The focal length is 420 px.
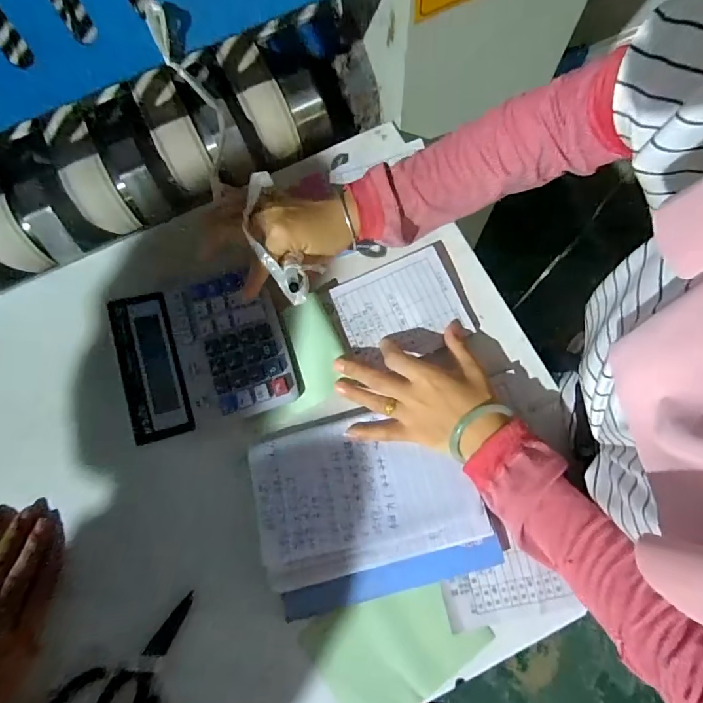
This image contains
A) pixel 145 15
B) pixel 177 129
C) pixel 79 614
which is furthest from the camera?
pixel 177 129

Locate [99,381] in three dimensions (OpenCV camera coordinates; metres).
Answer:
(-0.269, 0.032, 0.453)

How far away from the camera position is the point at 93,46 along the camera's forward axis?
33.3 centimetres

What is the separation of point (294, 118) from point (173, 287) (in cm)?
26.0

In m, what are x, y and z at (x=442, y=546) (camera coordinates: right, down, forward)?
(0.084, 0.179, 0.389)

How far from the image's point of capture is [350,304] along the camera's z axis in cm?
45.5

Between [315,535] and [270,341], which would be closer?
[315,535]

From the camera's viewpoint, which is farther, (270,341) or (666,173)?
(270,341)

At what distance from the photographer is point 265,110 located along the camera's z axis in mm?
502

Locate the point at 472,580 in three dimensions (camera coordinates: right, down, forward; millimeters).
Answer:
(114, 215, 397)

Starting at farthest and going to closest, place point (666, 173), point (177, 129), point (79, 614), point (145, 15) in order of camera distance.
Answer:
1. point (177, 129)
2. point (79, 614)
3. point (145, 15)
4. point (666, 173)

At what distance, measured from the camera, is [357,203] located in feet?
1.284

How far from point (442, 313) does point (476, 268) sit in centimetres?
7.4

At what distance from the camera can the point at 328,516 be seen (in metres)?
0.396

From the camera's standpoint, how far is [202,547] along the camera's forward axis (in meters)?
0.413

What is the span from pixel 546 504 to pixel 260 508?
253mm

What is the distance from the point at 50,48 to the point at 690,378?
18.88 inches

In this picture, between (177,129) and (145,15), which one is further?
(177,129)

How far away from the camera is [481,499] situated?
15.73 inches

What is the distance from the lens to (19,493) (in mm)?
433

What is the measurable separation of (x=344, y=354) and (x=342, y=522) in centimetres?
16.1

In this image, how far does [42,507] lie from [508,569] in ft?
1.506

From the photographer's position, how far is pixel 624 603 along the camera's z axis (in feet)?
0.973
